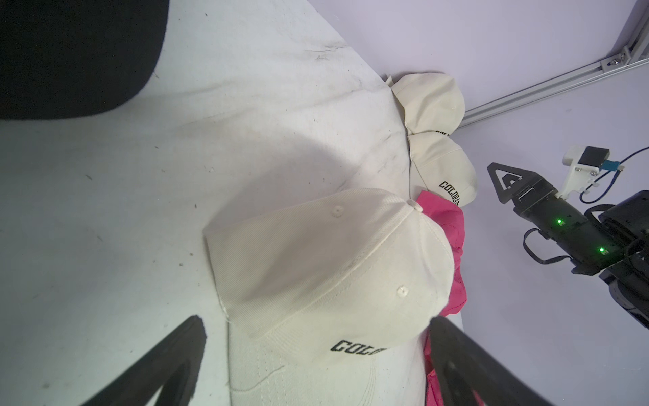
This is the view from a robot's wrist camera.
**Question:** Tell me the distance from the viewpoint to pixel x=332, y=67. Reply in plain English.
**Answer:** Pixel x=332, y=67 sits 30.5 centimeters from the camera.

**Question:** Tell me the distance from the viewpoint to pixel x=566, y=140. Reply in plain English.
**Answer:** Pixel x=566, y=140 sits 53.0 centimeters from the camera.

**Question:** Tell me the distance from the viewpoint to pixel x=556, y=48. Reply in plain English.
**Answer:** Pixel x=556, y=48 sits 44.6 centimeters from the camera.

**Question:** Tell me the distance from the viewpoint to pixel x=151, y=130. Reply in plain English.
**Answer:** Pixel x=151, y=130 sits 13.4 centimeters from the camera.

**Question:** Tell me the distance from the viewpoint to pixel x=152, y=172. Reply in plain English.
**Answer:** Pixel x=152, y=172 sits 13.1 centimeters from the camera.

**Question:** Tell me the distance from the viewpoint to pixel x=451, y=390. Reply in plain English.
**Answer:** Pixel x=451, y=390 sits 8.1 centimeters from the camera.

